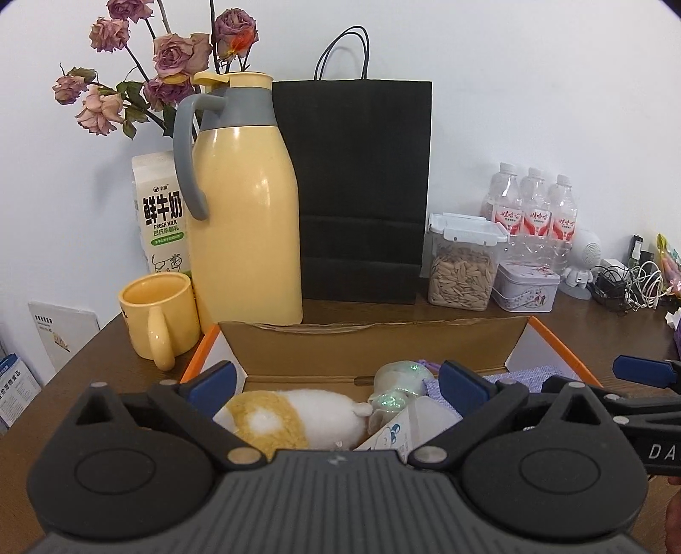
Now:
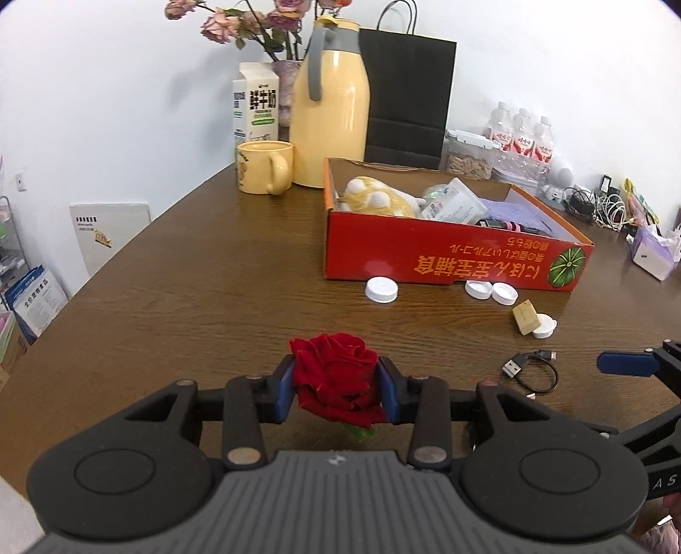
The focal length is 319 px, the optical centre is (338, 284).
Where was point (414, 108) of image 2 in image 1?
[376, 195]
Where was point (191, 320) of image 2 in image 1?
out of view
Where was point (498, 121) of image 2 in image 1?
[501, 192]
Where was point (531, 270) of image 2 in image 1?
out of view
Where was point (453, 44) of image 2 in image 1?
[428, 85]
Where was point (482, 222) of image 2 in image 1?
hidden
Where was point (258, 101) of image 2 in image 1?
[157, 211]
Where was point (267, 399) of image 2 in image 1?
on the gripper
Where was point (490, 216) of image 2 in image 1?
hidden
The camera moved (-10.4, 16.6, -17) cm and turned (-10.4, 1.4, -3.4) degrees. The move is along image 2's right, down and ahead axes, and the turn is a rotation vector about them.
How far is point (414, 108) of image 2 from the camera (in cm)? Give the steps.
In image 1: (376, 195)
Lens distortion: too large to triangulate
Estimated depth: about 56.5 cm
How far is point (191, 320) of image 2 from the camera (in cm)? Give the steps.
In image 1: out of view, so can't triangulate
Estimated depth: about 24.8 cm
